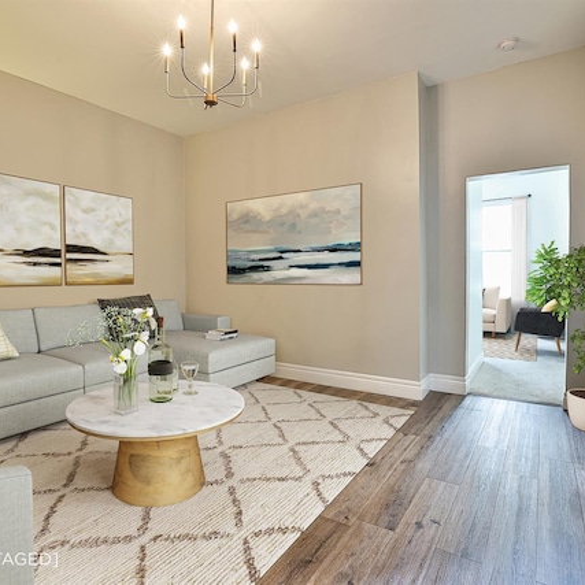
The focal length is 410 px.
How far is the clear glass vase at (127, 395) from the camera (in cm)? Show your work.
Edge pixels: (125, 373), (125, 414)
Real span ~ 21.1 cm
Apparent span = 414 - 373 = 41 px
Distance = focal length * real span / apparent span = 410 * 21.1 / 41 = 211.0 cm
